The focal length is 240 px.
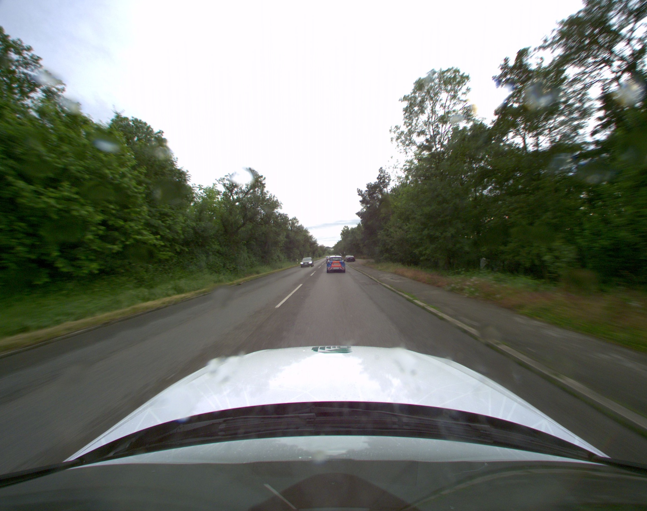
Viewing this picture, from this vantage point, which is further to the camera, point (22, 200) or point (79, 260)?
point (79, 260)

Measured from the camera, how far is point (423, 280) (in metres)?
11.8

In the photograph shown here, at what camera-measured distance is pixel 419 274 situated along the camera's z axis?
13.0 metres

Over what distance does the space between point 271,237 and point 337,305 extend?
27715 millimetres

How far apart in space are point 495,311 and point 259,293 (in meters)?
8.54

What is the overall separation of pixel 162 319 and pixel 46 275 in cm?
607

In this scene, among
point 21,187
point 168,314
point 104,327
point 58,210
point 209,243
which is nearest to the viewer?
point 104,327

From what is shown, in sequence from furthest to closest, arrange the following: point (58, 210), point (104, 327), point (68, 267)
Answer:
point (68, 267) > point (58, 210) > point (104, 327)

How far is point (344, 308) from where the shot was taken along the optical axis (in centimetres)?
694

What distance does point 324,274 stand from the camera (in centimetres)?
1990

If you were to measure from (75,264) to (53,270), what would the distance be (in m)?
0.63

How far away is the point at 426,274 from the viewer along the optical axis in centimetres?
1387

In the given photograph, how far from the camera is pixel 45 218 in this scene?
28.1 ft

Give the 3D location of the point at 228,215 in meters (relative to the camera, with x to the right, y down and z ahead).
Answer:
(-9.09, -3.43, 21.98)

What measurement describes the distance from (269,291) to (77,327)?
20.4 feet

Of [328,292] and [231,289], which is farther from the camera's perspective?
[231,289]

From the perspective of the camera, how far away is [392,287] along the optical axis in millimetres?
10947

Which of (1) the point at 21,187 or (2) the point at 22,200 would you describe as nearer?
(1) the point at 21,187

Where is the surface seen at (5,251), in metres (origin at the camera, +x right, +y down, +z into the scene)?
(-10.70, -0.07, 8.04)

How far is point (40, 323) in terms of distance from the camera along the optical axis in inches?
247

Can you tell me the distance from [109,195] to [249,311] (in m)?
9.61

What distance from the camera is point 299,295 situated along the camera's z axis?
9.41 metres

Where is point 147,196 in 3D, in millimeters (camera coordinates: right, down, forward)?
(-9574, -2987, 12851)
